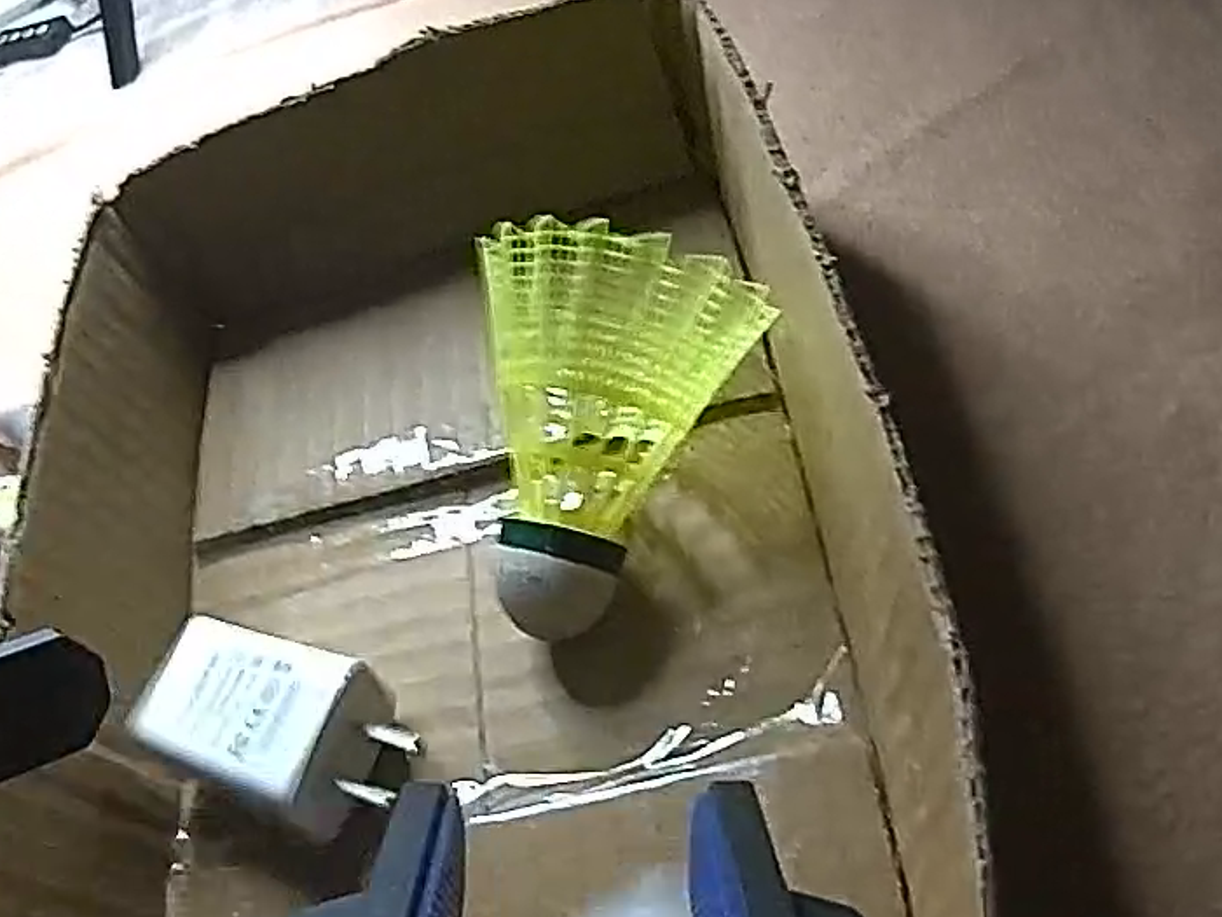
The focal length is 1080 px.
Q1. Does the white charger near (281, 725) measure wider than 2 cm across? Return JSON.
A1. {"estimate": true}

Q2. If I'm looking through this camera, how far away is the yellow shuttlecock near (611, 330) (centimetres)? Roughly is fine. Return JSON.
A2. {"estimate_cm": 20}

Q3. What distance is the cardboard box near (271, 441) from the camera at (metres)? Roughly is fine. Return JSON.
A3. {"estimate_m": 0.28}

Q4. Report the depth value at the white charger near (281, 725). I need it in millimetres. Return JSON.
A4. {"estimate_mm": 208}

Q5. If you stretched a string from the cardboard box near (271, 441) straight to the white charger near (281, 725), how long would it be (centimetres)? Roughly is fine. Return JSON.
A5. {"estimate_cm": 10}

